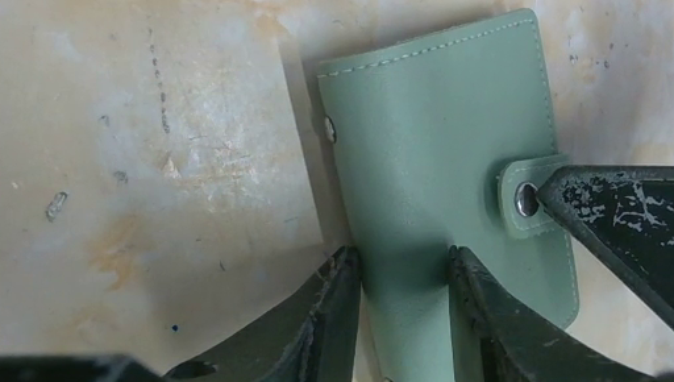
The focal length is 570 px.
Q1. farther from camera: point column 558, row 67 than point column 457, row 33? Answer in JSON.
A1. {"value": true}

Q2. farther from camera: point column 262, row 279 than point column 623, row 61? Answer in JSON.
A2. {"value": false}

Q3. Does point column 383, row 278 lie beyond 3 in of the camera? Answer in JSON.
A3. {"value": true}

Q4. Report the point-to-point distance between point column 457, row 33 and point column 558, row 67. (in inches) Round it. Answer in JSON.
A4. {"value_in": 3}

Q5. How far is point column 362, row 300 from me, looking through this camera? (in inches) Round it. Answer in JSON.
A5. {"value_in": 6}

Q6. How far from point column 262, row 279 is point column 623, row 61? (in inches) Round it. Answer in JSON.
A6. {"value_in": 6}

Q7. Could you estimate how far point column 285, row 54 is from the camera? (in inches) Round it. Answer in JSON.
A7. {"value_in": 5}

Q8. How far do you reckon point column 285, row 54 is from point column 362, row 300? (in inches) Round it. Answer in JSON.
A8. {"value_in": 3}

